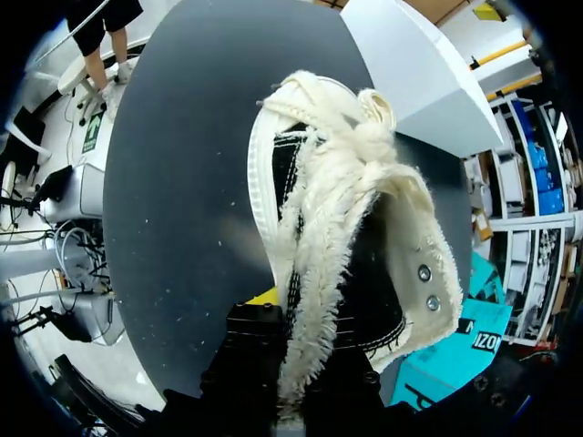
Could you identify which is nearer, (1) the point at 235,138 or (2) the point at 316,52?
(1) the point at 235,138

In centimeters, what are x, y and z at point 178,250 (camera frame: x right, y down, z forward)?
(-10.4, 3.1, 15.3)

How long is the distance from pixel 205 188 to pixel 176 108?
0.337 feet

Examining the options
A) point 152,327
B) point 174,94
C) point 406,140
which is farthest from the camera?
point 406,140

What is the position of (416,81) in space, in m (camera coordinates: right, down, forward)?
(0.164, -0.178, 0.167)

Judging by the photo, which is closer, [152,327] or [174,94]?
[152,327]

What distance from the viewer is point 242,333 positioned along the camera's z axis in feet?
0.229

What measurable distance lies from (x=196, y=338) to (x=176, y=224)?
11.6 centimetres

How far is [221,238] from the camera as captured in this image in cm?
16.6

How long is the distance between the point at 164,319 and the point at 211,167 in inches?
6.25

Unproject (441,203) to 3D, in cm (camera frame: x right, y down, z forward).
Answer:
(27.1, -2.4, 27.4)

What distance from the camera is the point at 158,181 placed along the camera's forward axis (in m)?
0.151

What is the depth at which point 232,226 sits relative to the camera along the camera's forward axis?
0.170 m

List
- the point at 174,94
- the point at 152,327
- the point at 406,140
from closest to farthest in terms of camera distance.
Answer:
the point at 152,327 < the point at 174,94 < the point at 406,140

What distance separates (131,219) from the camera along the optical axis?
140 millimetres

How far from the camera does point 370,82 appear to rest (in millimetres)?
243

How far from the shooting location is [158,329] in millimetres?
136

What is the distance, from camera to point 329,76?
0.718 ft

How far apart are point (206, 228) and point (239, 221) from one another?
3.1 cm

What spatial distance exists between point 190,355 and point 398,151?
37.3 centimetres

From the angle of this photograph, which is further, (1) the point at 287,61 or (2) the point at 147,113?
(1) the point at 287,61

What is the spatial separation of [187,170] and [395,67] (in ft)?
1.017

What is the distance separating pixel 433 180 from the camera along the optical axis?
0.883 feet
